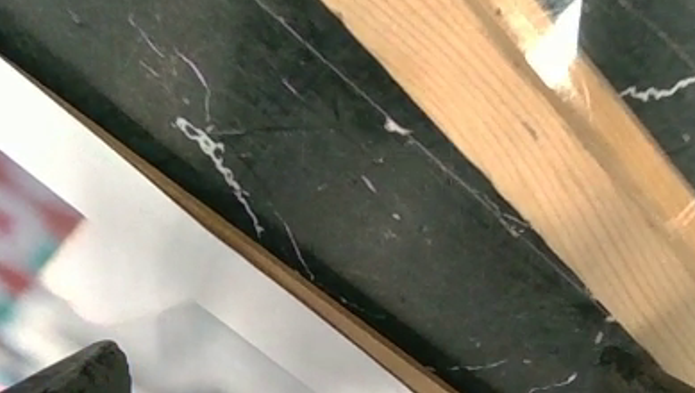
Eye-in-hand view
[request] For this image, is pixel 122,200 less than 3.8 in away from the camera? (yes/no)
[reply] No.
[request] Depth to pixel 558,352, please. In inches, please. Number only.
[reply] 6.2
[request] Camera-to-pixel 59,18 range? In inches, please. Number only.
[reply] 5.4
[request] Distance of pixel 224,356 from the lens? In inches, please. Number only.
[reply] 6.5
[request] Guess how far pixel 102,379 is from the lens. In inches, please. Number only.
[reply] 5.2
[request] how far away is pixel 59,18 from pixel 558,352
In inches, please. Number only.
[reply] 4.5
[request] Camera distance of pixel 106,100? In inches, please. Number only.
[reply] 5.7
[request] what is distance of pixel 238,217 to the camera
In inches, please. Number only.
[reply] 6.0
